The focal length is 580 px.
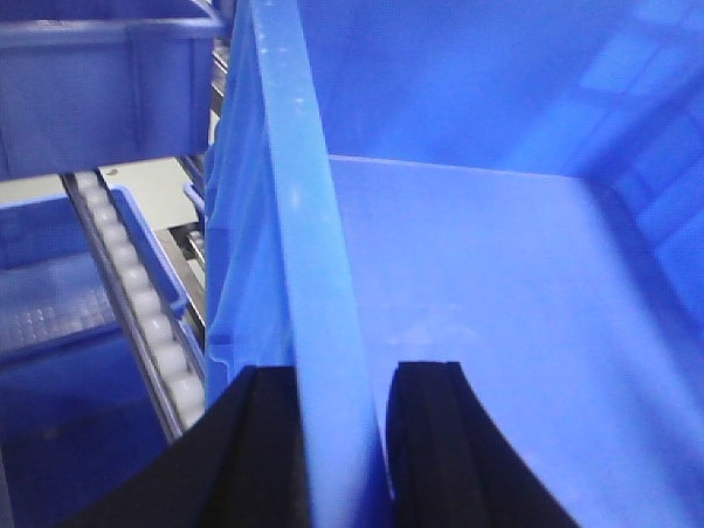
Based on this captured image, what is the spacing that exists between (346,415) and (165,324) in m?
0.448

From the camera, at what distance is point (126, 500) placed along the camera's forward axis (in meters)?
0.072

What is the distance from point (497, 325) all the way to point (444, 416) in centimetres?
25.2

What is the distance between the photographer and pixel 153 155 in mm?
658

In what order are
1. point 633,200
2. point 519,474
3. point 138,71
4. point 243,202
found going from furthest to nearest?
point 138,71 > point 633,200 > point 243,202 > point 519,474

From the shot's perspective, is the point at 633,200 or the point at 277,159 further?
the point at 633,200

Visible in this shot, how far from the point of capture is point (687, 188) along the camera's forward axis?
1.314ft

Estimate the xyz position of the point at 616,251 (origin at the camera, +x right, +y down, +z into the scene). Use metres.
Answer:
(0.188, -0.009, 0.416)

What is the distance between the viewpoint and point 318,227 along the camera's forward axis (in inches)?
4.81

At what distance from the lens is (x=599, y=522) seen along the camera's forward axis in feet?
1.016

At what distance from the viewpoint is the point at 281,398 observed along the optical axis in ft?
0.348

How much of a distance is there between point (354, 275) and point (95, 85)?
15.10 inches

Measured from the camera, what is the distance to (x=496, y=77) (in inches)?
12.42

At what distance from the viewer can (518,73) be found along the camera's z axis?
31.6 centimetres

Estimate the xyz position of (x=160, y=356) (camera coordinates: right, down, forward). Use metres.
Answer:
(-0.162, 0.079, 0.493)

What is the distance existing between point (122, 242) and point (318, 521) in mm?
568

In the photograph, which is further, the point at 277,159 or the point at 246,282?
the point at 246,282

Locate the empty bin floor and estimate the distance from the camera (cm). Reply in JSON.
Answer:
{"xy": [483, 331], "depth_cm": 32.7}
